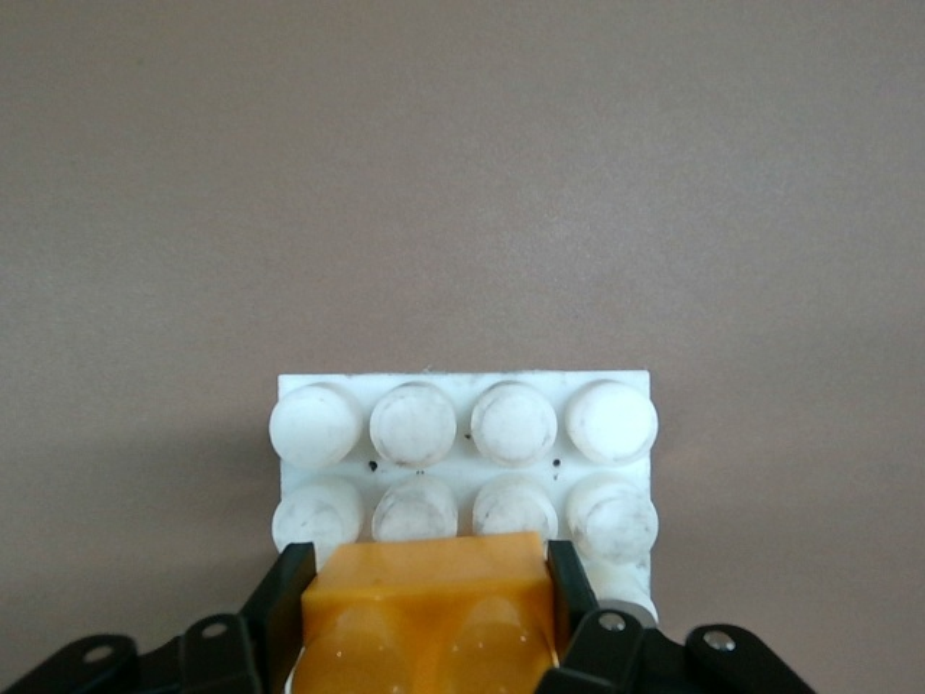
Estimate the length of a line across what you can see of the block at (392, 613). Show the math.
True span ≈ 5.9 cm
Edges: (302, 613), (554, 613)
Span in pixels = 554 - 302 = 252 px
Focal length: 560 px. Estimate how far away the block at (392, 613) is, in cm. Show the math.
Depth = focal length · true span / span in pixels = 560 · 5.9 / 252 = 13.1 cm
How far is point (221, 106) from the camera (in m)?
0.194
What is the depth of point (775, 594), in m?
0.197
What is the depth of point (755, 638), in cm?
10.4
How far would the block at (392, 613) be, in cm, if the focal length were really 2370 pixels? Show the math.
Depth = focal length · true span / span in pixels = 2370 · 5.9 / 252 = 55.5 cm
